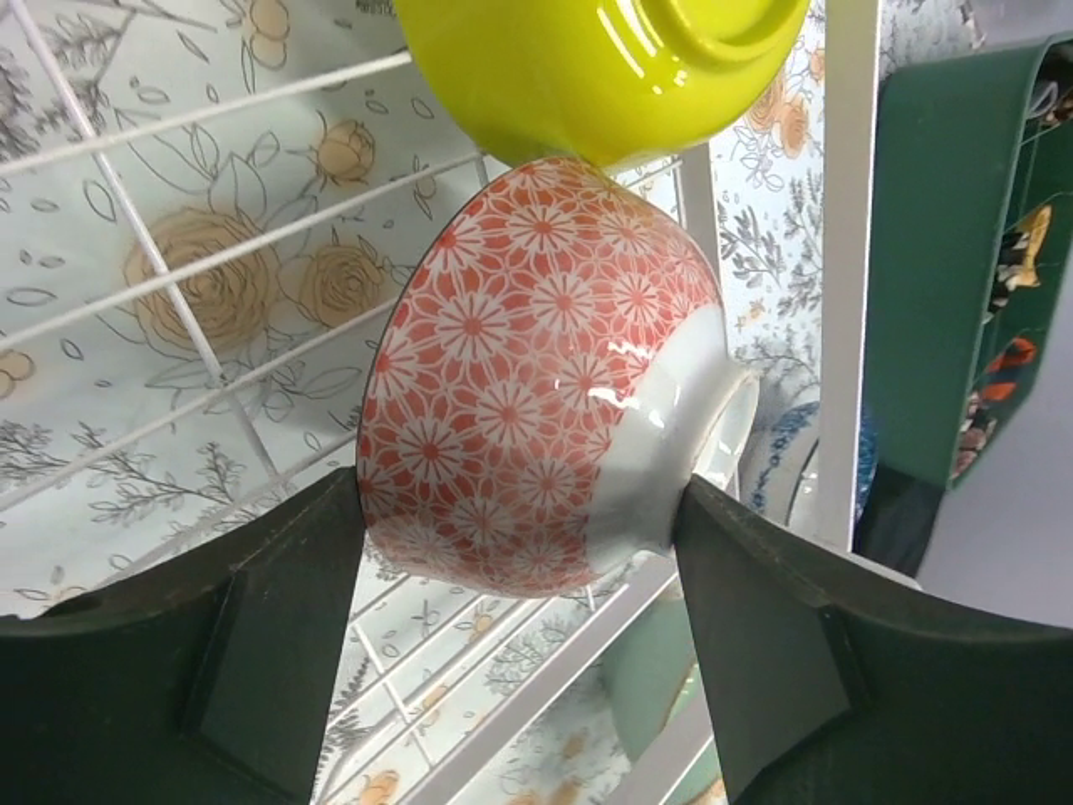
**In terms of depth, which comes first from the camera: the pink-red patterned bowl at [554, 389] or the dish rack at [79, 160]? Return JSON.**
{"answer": "pink-red patterned bowl"}

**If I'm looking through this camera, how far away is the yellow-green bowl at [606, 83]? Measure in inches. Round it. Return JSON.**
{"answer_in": 5}

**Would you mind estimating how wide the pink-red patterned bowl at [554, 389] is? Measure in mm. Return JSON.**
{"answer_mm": 67}

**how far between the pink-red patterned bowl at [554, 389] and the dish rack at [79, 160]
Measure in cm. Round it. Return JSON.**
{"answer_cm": 13}

